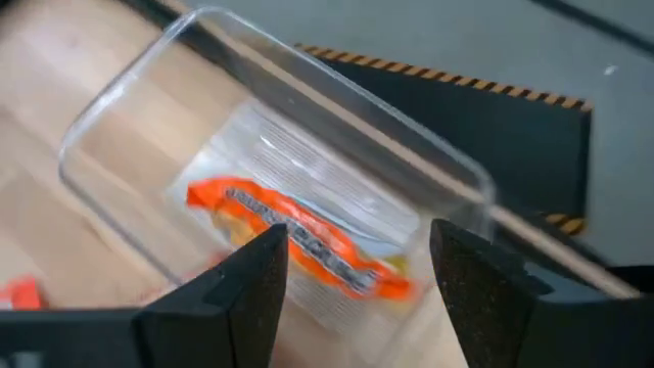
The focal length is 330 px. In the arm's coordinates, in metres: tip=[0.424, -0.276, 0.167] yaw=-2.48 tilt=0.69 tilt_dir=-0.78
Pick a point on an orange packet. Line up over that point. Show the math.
Orange packet: at (296, 240)
Going straight down, the gripper lands at: (360, 273)
Gap right in the picture ≈ -0.052 m
Gap up in the picture ≈ 0.026 m
Picture right, in the arm's axes = (cos(yaw), sin(yaw)) = (cos(-2.48), sin(-2.48)) = (-0.789, -0.614)
Picture up, in the arm's axes = (-sin(yaw), cos(yaw)) = (0.614, -0.789)
Move = gap right × picture right + gap up × picture up = -0.052 × (-0.789, -0.614) + 0.026 × (0.614, -0.789) = (0.057, 0.011) m
New position = tip + move = (0.424, -0.276) + (0.057, 0.011) = (0.481, -0.265) m
Length of the move = √(0.057² + 0.011²) = 0.058 m
Lined up before the move (within 0.02 m)? 0.058 ≥ 0.02, so no
